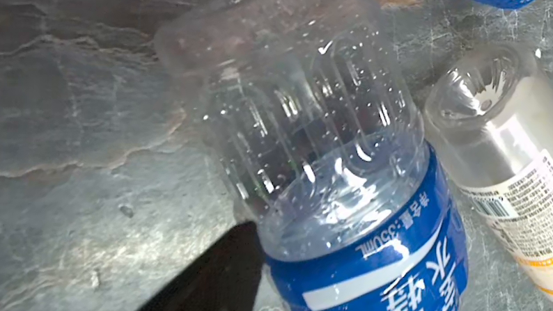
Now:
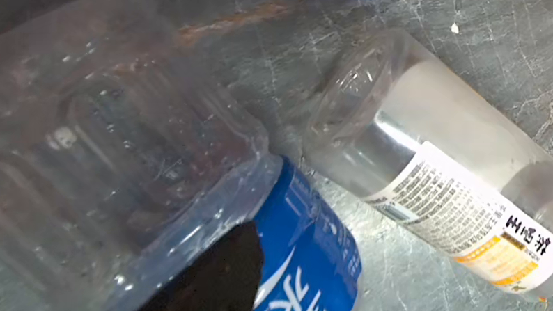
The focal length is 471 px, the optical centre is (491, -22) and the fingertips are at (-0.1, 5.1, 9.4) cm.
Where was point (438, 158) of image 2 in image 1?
[550, 167]
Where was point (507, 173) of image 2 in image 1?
out of view
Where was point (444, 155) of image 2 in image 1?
out of view
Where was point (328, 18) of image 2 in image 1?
[447, 19]
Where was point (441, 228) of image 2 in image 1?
[533, 230]
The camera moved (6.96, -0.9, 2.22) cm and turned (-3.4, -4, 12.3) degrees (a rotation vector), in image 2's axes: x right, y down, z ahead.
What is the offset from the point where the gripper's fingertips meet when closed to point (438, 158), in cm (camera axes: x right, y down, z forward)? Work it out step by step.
In image 1: (550, 167)
Lens distortion: small
With the camera's turn undone = (550, 167) rotated by (3.4, 4, -12.3) degrees = (618, 118)
Parallax in x = 618 - 438 = 180 px
Pixels from centre = 618 - 491 = 127 px
Depth = (focal length * move right - pixels from centre * move ahead) / parallax = (471 * 6.96 - 127 * 2.22) / 180 = (3278.16 - 281.94) / 180 = 2996.22 / 180 = 16.6 cm
Right of the camera ~ -1.9 cm
Down from the camera ~ 6.0 cm
From the fingertips = (right, down, depth) - fingertips = (-1.9, 6.0, 16.6) - (-0.1, 5.1, 9.4) = (-1.8, 0.9, 7.2) cm
Would closing now pinch that exact spot? no
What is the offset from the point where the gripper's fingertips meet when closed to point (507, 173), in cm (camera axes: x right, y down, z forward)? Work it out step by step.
In image 1: out of view, so can't triangulate
Estimated depth ~ 18.8 cm
Right of the camera ~ 0.6 cm
Down from the camera ~ 7.3 cm
From the fingertips = (right, down, depth) - fingertips = (0.6, 7.3, 18.8) - (-0.1, 5.1, 9.4) = (0.7, 2.2, 9.4) cm
Would closing now pinch that exact spot? no
